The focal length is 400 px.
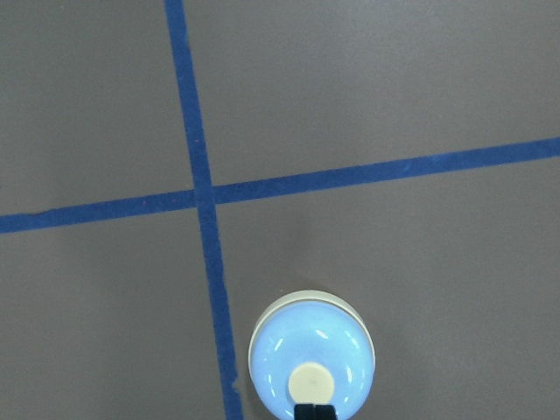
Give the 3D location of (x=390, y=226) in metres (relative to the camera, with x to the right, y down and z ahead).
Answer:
(0.059, 0.009, 0.215)

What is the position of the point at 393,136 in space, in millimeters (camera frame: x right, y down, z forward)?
(60, -38, 214)

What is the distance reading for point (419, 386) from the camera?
217mm

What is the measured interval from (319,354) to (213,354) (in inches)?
2.69

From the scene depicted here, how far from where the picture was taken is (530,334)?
0.705 ft

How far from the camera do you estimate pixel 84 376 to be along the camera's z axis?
22.5cm

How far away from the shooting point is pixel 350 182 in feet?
0.705

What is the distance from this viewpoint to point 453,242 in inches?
8.45

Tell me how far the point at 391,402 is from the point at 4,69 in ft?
0.917

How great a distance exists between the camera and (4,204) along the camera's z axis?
223 mm

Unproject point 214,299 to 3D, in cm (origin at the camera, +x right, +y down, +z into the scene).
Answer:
(-3.6, 5.0, 22.1)

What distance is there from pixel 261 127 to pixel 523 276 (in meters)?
0.161

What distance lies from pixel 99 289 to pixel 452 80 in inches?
8.72

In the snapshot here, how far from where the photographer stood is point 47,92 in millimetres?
220

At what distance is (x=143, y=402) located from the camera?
0.224 meters

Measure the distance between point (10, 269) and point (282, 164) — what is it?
163mm

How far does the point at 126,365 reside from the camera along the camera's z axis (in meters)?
0.224

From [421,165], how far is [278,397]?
136mm
